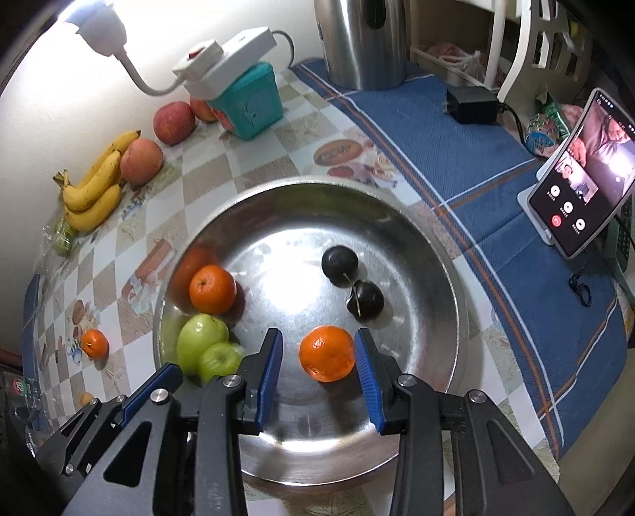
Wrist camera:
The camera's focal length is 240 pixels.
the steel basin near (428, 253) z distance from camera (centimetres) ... 15
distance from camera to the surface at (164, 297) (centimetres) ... 18
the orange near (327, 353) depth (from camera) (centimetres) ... 14
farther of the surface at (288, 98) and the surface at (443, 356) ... surface at (288, 98)
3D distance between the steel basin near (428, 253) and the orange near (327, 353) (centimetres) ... 9
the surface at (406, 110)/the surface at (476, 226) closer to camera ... surface at (476, 226)
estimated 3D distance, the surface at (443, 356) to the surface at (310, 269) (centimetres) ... 12
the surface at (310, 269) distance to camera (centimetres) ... 20
